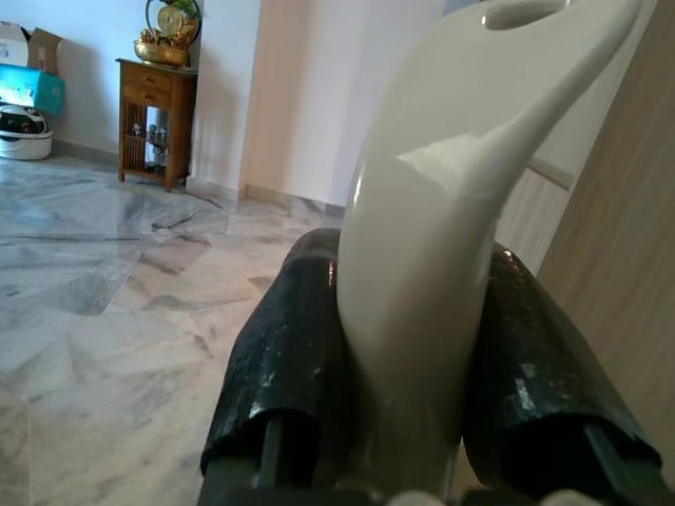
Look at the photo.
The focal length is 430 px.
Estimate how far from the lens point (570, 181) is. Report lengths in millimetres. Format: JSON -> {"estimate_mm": 652}
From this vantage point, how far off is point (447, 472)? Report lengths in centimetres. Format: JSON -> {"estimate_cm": 6.6}
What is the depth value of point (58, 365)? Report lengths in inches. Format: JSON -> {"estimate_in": 42.7}
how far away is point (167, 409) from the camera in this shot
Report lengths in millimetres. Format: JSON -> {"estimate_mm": 1025}
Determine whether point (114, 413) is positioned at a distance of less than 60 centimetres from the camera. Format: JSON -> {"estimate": false}
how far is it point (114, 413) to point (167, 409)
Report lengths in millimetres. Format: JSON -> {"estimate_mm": 115}
